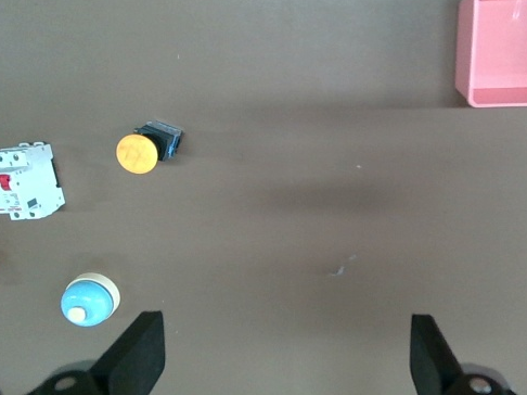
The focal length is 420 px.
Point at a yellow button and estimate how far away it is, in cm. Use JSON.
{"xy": [137, 151], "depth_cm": 39.9}
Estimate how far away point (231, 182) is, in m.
0.489
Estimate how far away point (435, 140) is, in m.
0.470
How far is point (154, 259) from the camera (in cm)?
52.1
